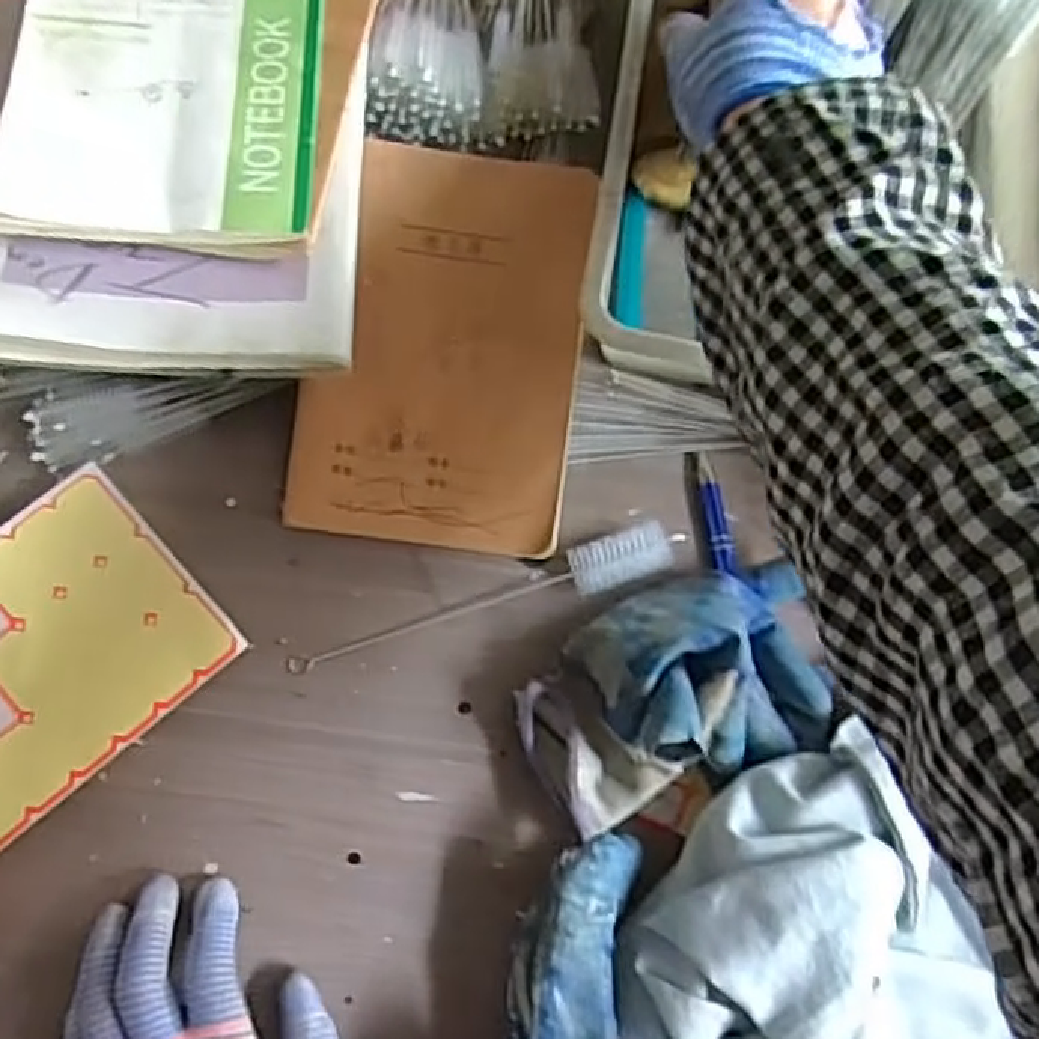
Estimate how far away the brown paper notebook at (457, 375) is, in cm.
50.6
